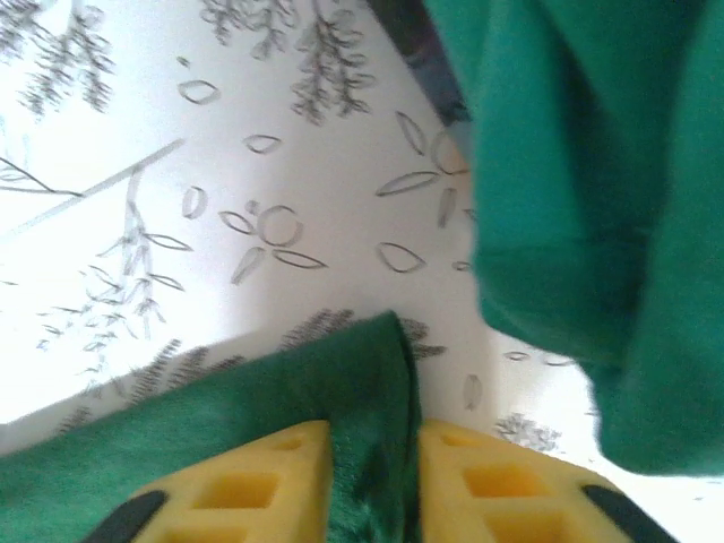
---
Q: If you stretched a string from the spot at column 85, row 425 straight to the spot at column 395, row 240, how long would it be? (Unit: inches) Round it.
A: I'd say 3 in.
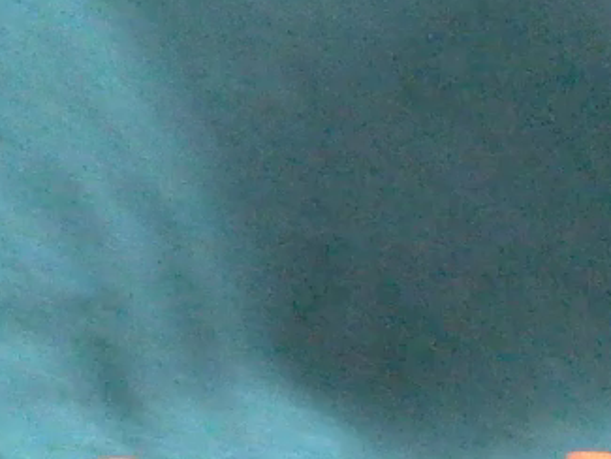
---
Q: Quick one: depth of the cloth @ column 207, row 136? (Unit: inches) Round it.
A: Its depth is about 6 in.
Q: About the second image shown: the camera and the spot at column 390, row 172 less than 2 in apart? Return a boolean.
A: False
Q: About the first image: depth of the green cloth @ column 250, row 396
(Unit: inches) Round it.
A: It's roughly 4 in from the lens.
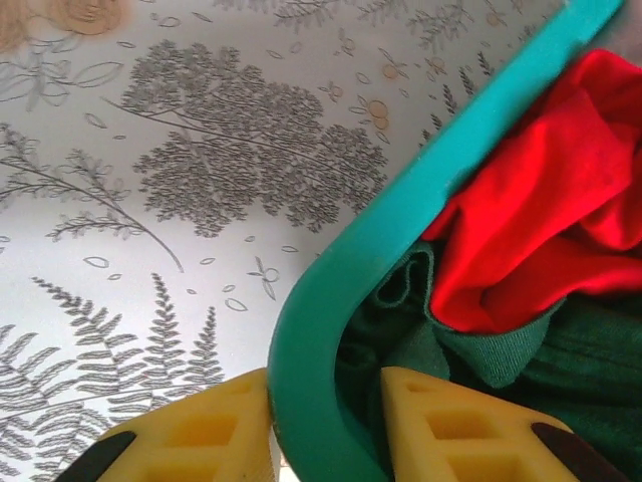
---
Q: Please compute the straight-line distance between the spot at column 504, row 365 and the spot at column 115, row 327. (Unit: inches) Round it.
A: It comes to 6 in.
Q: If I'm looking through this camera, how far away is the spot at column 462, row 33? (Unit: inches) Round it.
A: 9 in.
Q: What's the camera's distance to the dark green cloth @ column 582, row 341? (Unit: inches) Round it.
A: Estimated at 4 in.
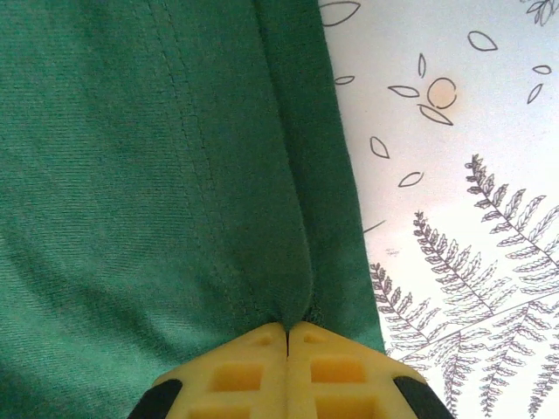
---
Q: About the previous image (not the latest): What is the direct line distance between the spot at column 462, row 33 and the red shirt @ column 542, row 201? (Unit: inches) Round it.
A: Approximately 7 in.
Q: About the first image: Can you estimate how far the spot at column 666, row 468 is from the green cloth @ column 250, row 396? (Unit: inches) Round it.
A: I'd say 3 in.
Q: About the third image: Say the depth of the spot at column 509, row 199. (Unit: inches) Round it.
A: I'd say 4 in.
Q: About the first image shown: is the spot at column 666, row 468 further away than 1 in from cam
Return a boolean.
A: True
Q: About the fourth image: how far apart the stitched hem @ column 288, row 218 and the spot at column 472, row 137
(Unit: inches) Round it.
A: approx 2 in
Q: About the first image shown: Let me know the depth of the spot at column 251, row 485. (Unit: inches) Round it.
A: About 3 in from the camera.
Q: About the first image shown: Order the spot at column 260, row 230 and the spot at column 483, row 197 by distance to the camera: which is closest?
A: It's the spot at column 483, row 197.
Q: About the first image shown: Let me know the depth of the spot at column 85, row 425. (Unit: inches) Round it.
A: I'd estimate 4 in.
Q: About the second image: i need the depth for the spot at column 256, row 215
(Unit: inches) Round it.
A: 6 in.
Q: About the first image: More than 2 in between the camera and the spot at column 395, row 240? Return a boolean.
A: True
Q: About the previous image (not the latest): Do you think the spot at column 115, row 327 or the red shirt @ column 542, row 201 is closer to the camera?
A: Pretty sure it's the red shirt @ column 542, row 201.
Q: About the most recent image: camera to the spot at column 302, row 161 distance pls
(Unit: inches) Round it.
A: Estimated at 3 in.
